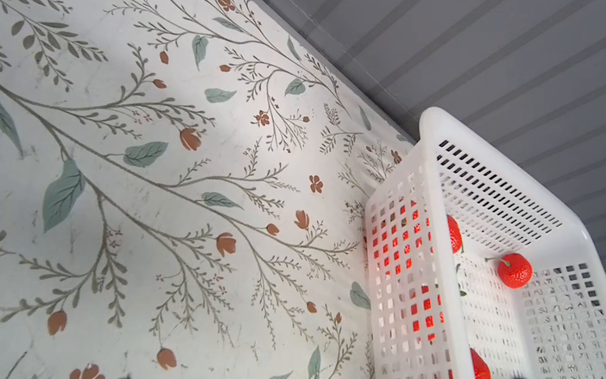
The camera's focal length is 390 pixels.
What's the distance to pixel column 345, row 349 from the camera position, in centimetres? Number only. 30.1
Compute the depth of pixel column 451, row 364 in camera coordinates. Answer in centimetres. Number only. 22.3
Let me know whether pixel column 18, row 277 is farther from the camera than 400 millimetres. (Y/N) N
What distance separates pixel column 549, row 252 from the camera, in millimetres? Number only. 480
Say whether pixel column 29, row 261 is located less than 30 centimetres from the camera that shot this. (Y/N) Y
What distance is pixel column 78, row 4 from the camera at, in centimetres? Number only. 26.1
